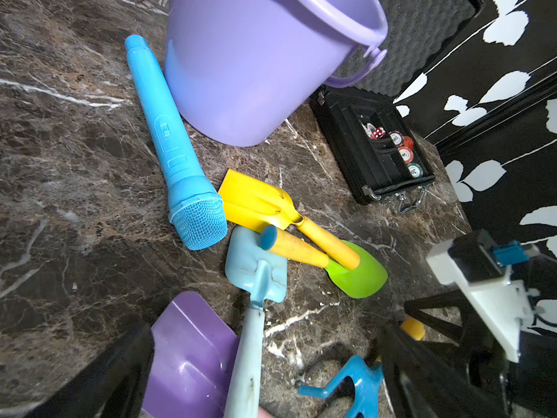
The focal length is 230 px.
Relative to the camera, the point at (471, 333) sits at a depth of 221 mm.
Relative to the camera, the point at (299, 159) sits at a depth of 368 mm.
Relative to the camera, the point at (260, 189) sits at a depth of 266 mm.
